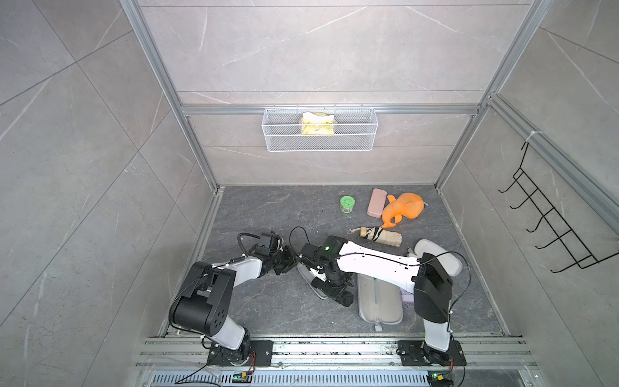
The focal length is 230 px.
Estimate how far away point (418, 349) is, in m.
0.757
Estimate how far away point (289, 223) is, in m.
1.084
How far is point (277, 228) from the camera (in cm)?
106.7
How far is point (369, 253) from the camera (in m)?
0.544
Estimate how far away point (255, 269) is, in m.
0.666
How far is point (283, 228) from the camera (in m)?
1.062
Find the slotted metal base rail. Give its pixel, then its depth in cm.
(277, 362), 73.9 cm
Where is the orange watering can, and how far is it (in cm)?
(410, 205), 105.6 cm
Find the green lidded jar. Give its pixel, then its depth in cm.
(347, 202), 110.2 cm
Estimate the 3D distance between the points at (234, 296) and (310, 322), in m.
0.298
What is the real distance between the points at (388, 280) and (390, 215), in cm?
59.0
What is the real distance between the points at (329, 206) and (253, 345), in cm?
65.0
